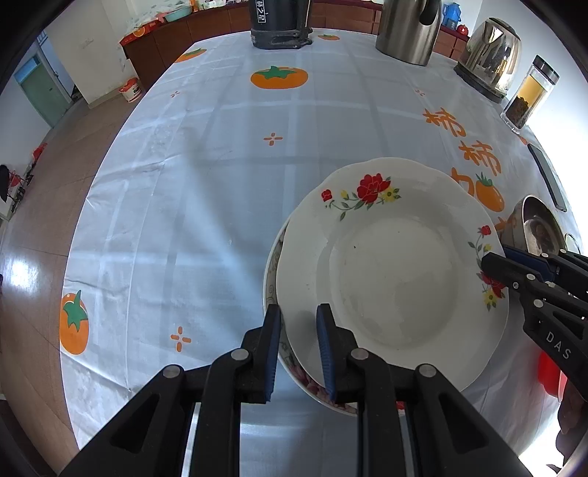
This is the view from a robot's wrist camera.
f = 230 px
| the spot at (151,178) camera depth | 215mm |
| farther from lens, the spot at (175,401) or the spot at (348,323) | the spot at (348,323) |
| further back: the spot at (195,344) or the spot at (348,345) | the spot at (195,344) |
| the spot at (265,109) depth value | 242mm |
| the spot at (348,345) / the spot at (195,344) distance | 133mm |
| the spot at (126,357) range from camera | 154mm |
